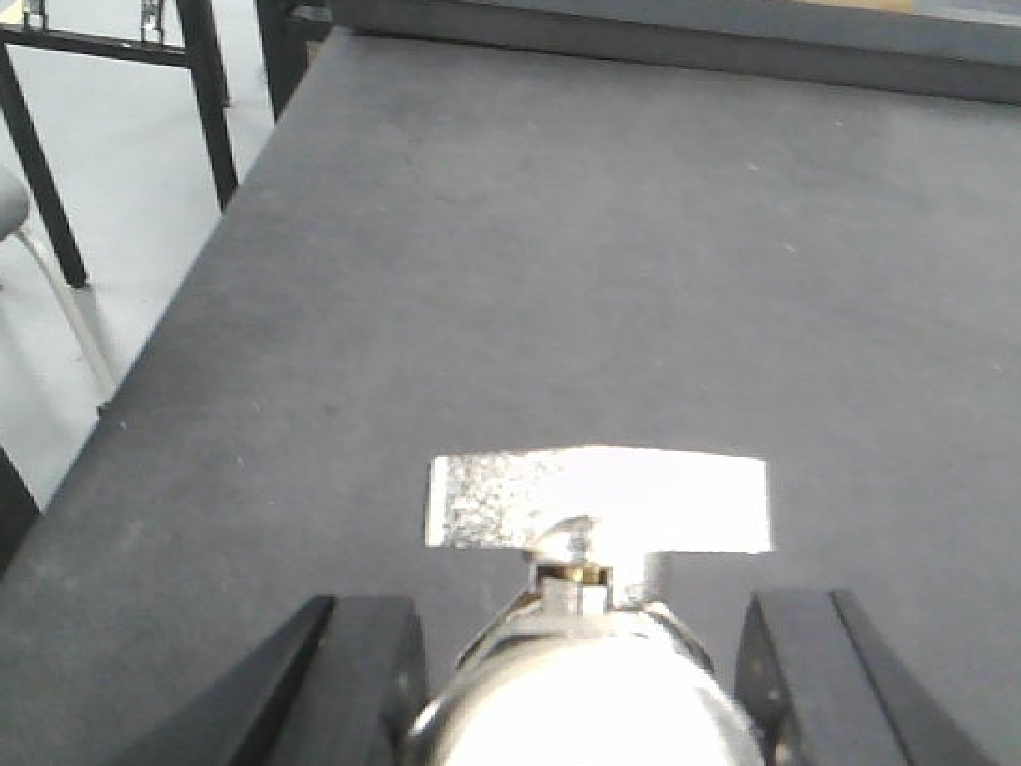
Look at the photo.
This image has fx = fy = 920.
The longest side of the flat silver handle seen at (598,502) is approximately 1.9 in.
The flat silver handle seen at (598,502) appears at a camera distance of 4.8 in.
The camera is separated from the chrome valve seen at (585,699) by 3.7 in.
Straight-line distance, the chrome valve seen at (585,699) to the flat silver handle seen at (598,502): 1.3 in.
